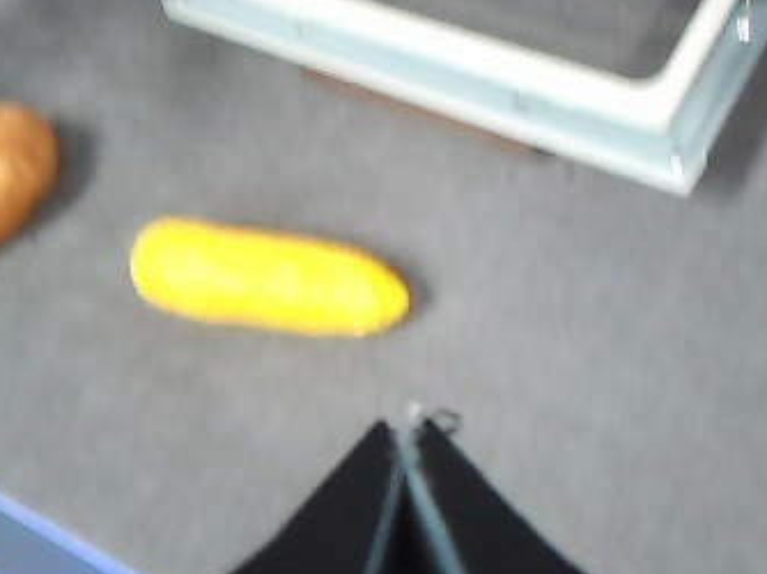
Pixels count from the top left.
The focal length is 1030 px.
1. Width across the yellow corn cob, please. Roughly is fine. Spell it out.
four centimetres
2. Tell me the distance between the camera and the yellow corn cob. Roughly is fine. Spell it out.
forty-seven centimetres
3. How much length does the yellow corn cob have? Roughly is fine. Spell it out.
thirteen centimetres
